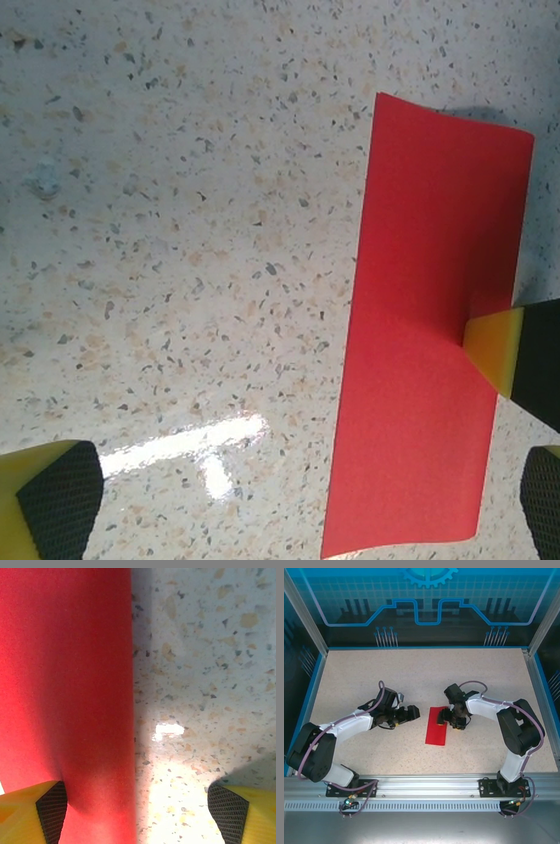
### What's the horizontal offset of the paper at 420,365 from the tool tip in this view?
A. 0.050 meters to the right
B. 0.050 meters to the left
A

